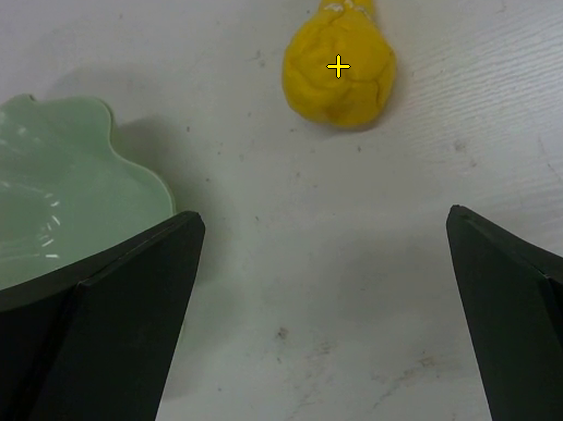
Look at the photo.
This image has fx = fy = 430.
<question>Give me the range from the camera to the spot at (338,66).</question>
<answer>From the lens, the spot at (338,66) is about 20.8 cm away.</answer>
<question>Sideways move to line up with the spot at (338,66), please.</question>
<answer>The lateral move that lines the hand up with the spot at (338,66) is 0.6 cm to the right.</answer>
